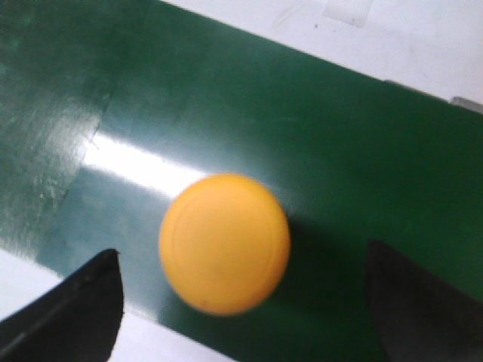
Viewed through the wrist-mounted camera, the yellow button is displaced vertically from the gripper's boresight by 10 mm up.
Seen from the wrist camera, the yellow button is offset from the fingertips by 7 mm left.
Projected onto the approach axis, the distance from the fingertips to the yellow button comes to 6 mm.
